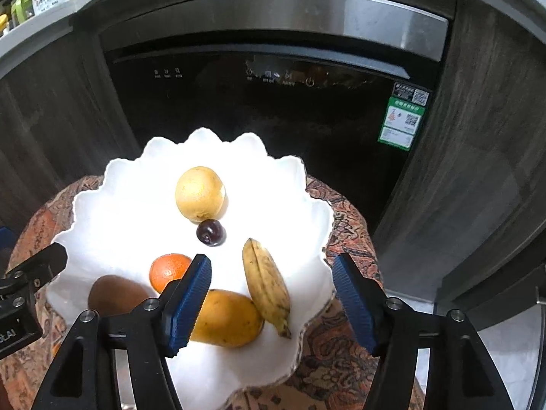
(1) The brown kiwi is not as close as the mango to which side edge of the photo, left or right?
A: left
B: right
Solution: B: right
(2) Suppose a lens blur is added that grows stronger with distance from the camera. Which of the yellow round fruit located at <200, 193> or the brown kiwi would be more blurred?
A: the yellow round fruit
B: the brown kiwi
Solution: A: the yellow round fruit
(3) If the brown kiwi were nudged slightly rightward in the image, would it get farther sideways from the banana?
A: no
B: yes
Solution: A: no
(4) If the camera's far clipping plane were pulled steadily inward, which of the brown kiwi or the dark plum would get clipped first?
A: the brown kiwi
B: the dark plum
Solution: B: the dark plum
